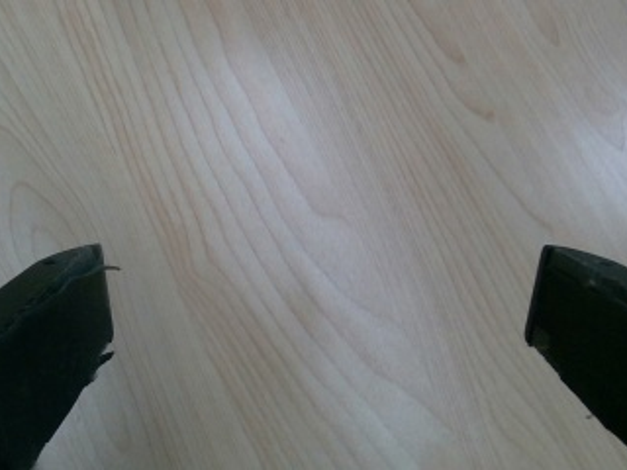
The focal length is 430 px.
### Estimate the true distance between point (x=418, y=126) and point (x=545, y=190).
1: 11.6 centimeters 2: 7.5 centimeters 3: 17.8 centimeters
2: 7.5 centimeters

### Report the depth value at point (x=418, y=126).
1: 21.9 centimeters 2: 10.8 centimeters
1: 21.9 centimeters

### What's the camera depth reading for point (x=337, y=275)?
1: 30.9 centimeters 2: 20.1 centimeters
2: 20.1 centimeters

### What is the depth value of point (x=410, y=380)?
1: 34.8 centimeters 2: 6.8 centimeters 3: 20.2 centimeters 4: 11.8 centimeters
3: 20.2 centimeters

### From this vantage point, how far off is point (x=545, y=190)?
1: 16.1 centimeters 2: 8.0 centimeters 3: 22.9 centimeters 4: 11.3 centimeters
3: 22.9 centimeters

